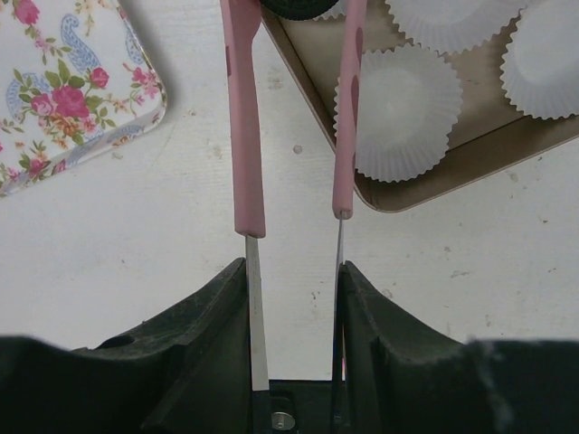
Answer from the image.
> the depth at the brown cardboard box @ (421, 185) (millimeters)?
239 mm.
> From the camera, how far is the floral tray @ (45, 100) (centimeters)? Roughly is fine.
28 cm.
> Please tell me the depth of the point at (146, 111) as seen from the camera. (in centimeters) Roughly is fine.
28 cm.
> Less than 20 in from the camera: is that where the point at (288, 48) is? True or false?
True.
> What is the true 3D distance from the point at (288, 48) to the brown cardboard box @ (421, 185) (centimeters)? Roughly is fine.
11 cm.
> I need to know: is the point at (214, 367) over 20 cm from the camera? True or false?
False.
